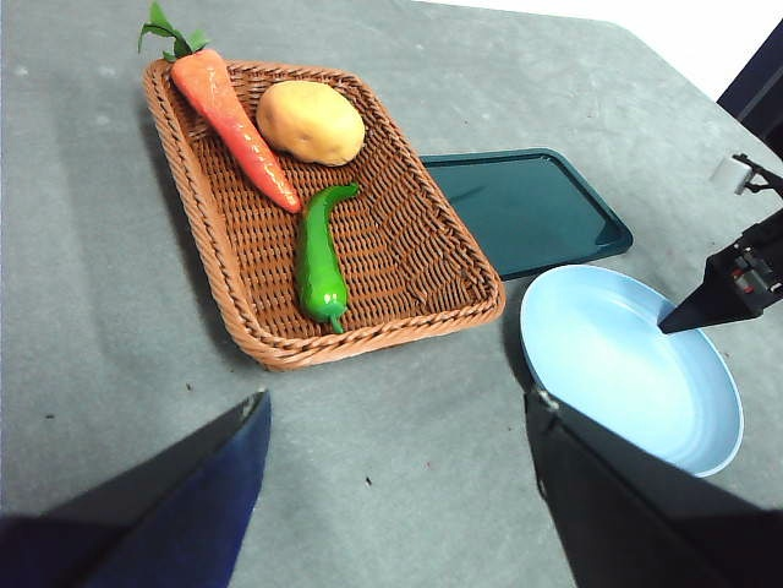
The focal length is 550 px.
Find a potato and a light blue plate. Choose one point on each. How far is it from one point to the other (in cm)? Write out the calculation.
Potato: pixel (312, 120), depth ≈ 44.3 cm
Light blue plate: pixel (630, 369), depth ≈ 47.1 cm
Gap in the image plane ≈ 33.2 cm
Depth gap = 47.1 − 44.3 = 2.8 cm
Straight-line distance = √(gap in the image plane² + depth gap²) = √(33.2² + 2.8²) = 33.3 cm
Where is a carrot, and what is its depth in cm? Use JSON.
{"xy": [234, 116], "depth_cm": 41.7}
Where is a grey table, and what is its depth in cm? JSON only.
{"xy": [404, 466], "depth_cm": 35.0}
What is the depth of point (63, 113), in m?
0.44
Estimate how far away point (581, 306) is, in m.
0.50
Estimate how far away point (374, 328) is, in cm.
32.5
